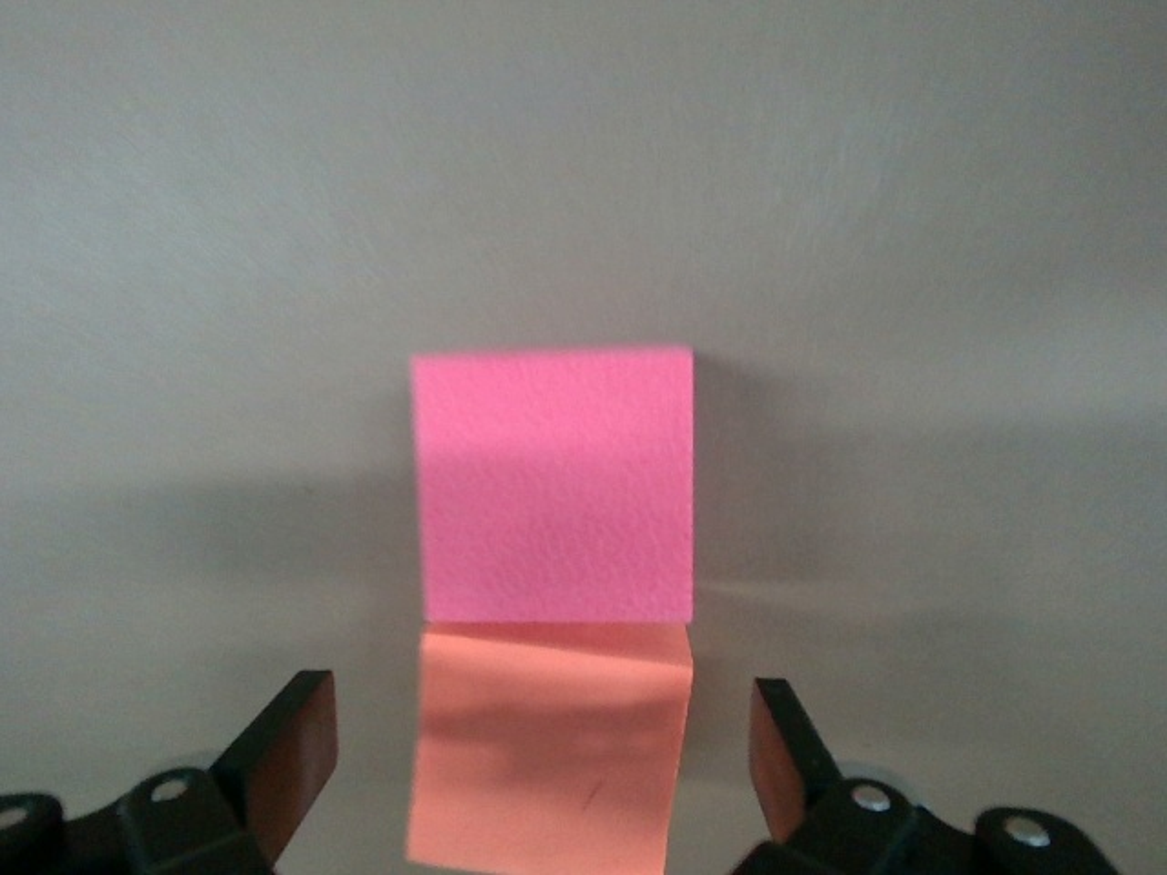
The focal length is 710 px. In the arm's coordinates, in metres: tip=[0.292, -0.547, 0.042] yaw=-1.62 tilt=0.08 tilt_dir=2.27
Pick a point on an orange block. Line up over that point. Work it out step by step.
Orange block: pixel (547, 741)
Going straight down, the gripper lands at: (544, 712)
Gap right in the picture ≈ 0.001 m
Gap up in the picture ≈ -0.002 m
Picture right, in the arm's axes = (cos(yaw), sin(yaw)) = (cos(-1.62), sin(-1.62)) = (-0.049, -0.999)
Picture up, in the arm's axes = (-sin(yaw), cos(yaw)) = (0.999, -0.049)
Move = gap right × picture right + gap up × picture up = 0.001 × (-0.049, -0.999) + (-0.002) × (0.999, -0.049) = (-0.002, -0.001) m
Goal = tip + move = (0.292, -0.547) + (-0.002, -0.001) = (0.290, -0.548) m
Distance to move = √((-0.002)² + (-0.001)²) = 0.002 m
Lined up already (within 0.02 m)? 0.002 < 0.02, so yes
